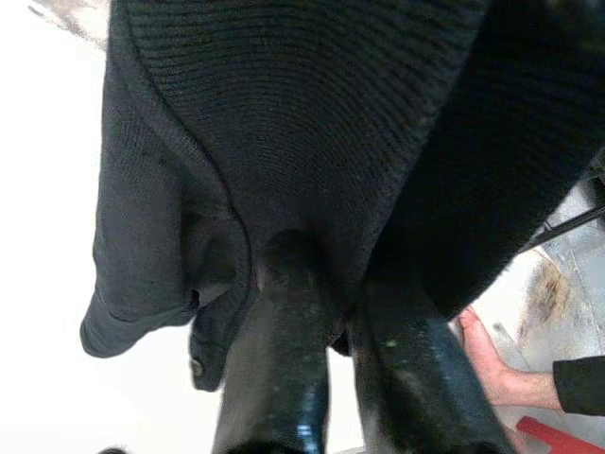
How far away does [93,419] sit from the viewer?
1.888 ft

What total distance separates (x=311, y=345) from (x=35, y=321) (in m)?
0.694

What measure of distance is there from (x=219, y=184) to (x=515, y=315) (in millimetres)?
994

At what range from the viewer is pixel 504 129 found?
0.203ft

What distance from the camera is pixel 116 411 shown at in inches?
23.10

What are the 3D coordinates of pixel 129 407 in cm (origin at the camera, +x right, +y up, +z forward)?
(-27.1, -28.4, 59.3)

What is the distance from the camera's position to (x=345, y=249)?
73 millimetres

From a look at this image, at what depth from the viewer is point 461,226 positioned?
7.3 centimetres

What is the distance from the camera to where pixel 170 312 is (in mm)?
208

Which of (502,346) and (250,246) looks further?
(502,346)

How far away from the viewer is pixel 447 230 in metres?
0.076

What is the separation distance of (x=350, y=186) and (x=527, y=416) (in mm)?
1076

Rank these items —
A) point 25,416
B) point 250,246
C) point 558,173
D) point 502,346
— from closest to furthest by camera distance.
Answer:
1. point 558,173
2. point 250,246
3. point 25,416
4. point 502,346

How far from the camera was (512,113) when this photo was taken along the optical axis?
60 mm

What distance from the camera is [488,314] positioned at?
874 millimetres

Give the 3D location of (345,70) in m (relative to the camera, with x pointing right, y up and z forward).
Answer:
(0.007, 0.023, 0.056)

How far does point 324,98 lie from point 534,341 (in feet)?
3.481

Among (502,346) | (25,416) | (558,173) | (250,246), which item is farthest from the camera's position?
(502,346)

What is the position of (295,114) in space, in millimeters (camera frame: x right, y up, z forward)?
(-1, 20, 69)

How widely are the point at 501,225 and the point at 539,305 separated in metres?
1.044

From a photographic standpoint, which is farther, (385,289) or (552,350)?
(552,350)

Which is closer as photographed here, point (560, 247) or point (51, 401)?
point (51, 401)

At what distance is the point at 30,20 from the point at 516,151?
0.889m
